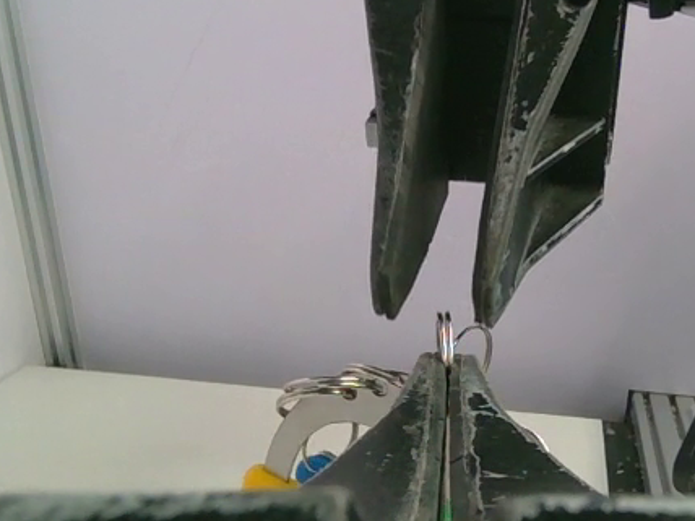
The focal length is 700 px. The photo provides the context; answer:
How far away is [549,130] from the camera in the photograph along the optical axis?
0.189m

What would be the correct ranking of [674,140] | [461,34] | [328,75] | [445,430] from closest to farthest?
[445,430] < [461,34] < [674,140] < [328,75]

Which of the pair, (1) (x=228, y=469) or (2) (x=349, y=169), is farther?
(2) (x=349, y=169)

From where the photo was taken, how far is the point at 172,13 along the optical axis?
80.3 centimetres

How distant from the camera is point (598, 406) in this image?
2.625 feet

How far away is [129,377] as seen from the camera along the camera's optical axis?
88.3cm

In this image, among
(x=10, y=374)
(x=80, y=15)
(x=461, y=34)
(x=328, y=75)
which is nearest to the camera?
(x=461, y=34)

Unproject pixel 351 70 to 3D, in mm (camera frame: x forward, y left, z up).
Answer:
(767, -7, 203)

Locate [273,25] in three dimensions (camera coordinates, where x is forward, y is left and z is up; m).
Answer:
(0.776, 0.075, 0.250)

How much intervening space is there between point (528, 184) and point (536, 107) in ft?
0.076

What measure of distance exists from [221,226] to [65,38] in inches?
10.40

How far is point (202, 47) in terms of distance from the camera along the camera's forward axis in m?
0.805

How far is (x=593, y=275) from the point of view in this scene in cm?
75.5

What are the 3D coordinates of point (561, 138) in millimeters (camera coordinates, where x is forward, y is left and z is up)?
(187, -59, 33)

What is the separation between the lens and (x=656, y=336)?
0.755 metres

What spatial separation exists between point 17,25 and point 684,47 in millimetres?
722

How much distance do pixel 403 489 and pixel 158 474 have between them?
2.172 ft

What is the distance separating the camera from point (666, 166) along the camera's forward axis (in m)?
0.699

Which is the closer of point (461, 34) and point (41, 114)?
point (461, 34)

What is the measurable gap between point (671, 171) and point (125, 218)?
2.082ft

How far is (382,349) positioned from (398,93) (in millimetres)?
702

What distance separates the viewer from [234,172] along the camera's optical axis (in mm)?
840

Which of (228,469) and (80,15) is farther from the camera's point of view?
(80,15)
